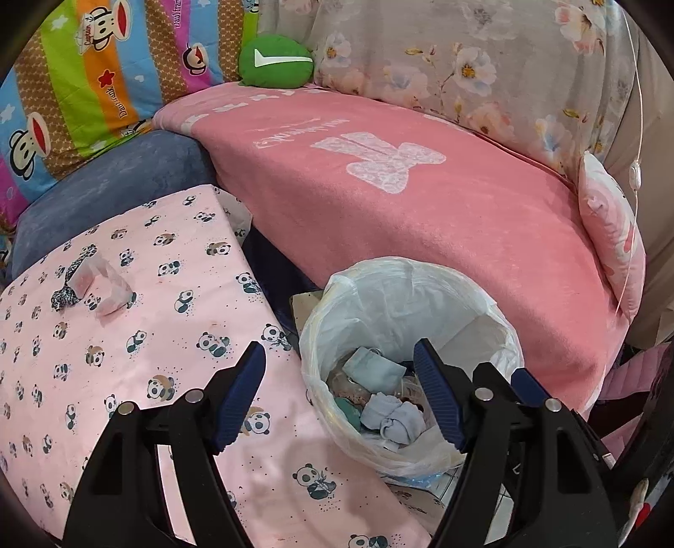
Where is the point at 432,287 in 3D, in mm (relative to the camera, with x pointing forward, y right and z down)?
(341, 130, 19)

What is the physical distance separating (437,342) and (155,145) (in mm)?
931

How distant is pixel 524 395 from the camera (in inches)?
5.72

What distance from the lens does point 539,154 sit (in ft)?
1.986

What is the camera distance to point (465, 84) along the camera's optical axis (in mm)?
625

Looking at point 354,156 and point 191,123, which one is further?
point 191,123

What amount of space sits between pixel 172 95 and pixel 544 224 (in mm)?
1286

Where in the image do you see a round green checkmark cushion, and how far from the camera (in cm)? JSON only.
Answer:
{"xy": [274, 63], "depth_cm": 84.2}

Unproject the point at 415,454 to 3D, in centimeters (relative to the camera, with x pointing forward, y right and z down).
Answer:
(18.0, 6.8, 15.8)

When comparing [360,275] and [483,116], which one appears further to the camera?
[483,116]

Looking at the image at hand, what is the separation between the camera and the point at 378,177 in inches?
16.15

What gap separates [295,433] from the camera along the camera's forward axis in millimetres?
194

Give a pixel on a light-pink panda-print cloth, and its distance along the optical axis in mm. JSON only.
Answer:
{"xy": [139, 337], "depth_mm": 227}

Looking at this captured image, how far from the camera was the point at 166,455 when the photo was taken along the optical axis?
0.510ft

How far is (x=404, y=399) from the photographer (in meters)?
0.393

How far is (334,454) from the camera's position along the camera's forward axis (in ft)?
0.606

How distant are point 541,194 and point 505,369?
52.4 centimetres

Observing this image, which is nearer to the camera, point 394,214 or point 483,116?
point 394,214

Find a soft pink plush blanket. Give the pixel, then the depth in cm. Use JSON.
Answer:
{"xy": [421, 219], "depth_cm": 35.5}

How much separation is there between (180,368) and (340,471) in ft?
0.597
